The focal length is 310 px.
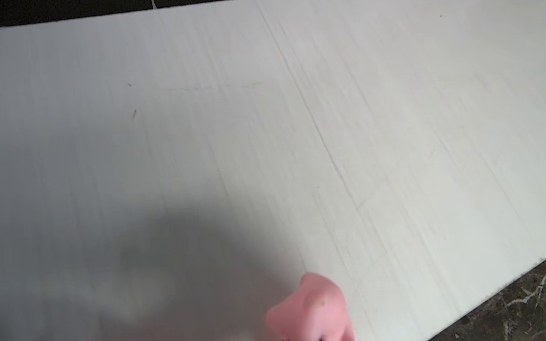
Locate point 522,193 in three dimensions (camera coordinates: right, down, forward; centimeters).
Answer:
(14.3, 1.2, 16.1)

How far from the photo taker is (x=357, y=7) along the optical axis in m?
0.206

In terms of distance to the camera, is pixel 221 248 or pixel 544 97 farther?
pixel 544 97

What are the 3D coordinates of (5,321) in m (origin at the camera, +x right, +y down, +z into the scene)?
(-0.089, 0.048, 0.116)

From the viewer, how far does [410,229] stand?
5.70 inches

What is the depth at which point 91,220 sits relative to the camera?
132 mm

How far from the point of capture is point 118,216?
0.440 ft

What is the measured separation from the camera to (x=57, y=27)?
169 mm

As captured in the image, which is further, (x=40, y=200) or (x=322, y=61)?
(x=322, y=61)

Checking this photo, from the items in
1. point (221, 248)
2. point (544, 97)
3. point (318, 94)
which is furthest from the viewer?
point (544, 97)

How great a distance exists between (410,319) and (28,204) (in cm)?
16.1

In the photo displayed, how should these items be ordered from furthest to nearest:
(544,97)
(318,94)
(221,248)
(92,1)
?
(92,1) > (544,97) > (318,94) > (221,248)

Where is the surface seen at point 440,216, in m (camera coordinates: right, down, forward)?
(0.087, 0.022, 0.150)

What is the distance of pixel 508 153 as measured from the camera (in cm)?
17.2

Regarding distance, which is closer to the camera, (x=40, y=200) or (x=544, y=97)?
(x=40, y=200)

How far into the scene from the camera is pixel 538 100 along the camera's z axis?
194mm

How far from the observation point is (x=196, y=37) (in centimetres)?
17.7

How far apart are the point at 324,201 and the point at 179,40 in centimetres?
11.1

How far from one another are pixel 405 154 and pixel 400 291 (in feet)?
0.223

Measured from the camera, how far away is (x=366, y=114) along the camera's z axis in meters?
0.171

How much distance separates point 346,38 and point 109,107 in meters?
0.135

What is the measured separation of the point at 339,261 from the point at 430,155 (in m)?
0.079
